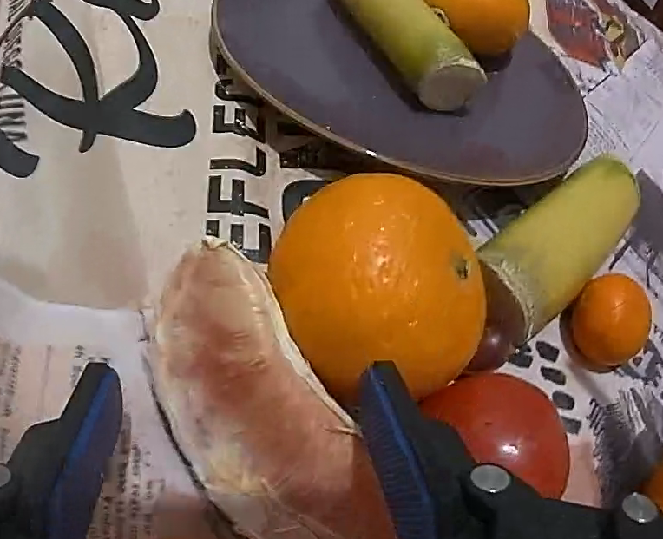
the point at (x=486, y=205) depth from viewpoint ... 21.7 centimetres
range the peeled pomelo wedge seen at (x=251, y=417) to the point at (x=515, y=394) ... 6.9 centimetres
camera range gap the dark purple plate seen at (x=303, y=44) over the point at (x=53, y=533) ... 16.8 centimetres
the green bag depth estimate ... No green bag visible
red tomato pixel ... (x=498, y=434)
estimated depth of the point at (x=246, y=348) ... 12.9 centimetres
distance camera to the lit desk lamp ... No lit desk lamp in this image
